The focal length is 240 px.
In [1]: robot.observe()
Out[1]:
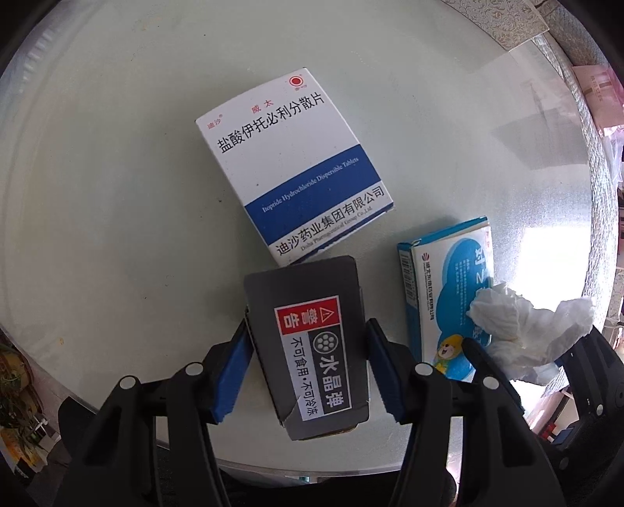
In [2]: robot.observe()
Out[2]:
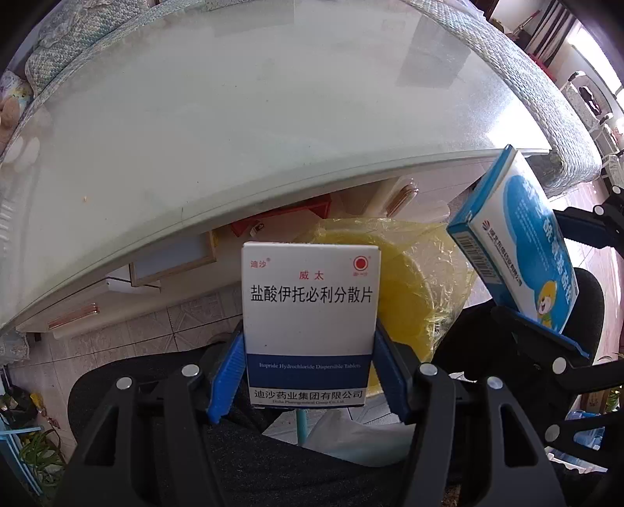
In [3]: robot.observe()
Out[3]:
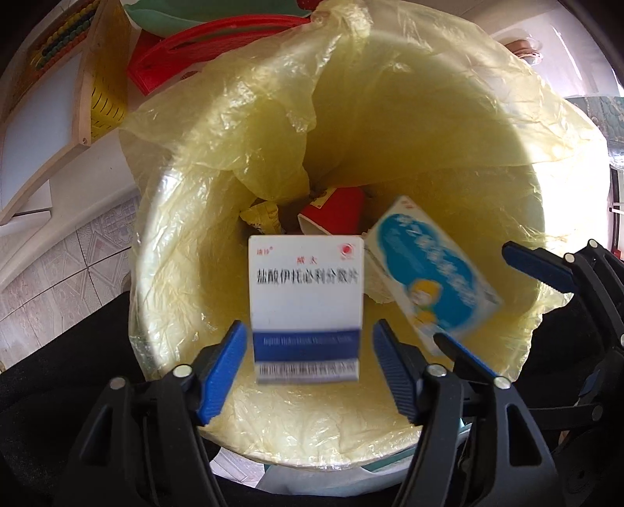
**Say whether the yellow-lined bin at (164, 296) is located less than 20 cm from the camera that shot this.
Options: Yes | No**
Yes

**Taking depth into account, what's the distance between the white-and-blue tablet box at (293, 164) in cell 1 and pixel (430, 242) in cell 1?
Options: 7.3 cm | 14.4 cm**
7.3 cm

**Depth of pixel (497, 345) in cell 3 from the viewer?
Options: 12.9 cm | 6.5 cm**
12.9 cm

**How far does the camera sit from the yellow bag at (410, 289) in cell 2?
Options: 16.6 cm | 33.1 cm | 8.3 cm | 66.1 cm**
33.1 cm

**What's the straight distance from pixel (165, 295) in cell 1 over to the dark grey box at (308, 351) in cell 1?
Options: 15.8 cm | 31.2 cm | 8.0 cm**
8.0 cm

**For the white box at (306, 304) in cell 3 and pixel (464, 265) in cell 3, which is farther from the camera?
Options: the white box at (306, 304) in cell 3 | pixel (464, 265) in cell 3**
pixel (464, 265) in cell 3

